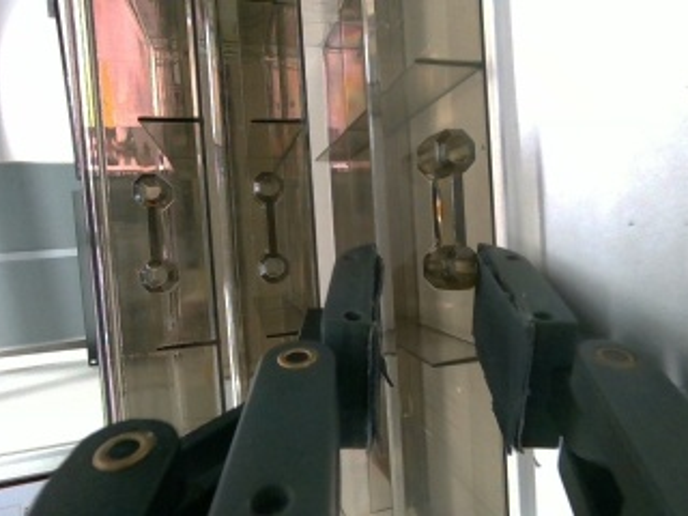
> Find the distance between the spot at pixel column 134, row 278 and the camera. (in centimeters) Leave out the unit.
14.6
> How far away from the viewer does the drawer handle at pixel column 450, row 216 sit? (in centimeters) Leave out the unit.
9.6
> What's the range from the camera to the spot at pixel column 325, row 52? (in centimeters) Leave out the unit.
16.0
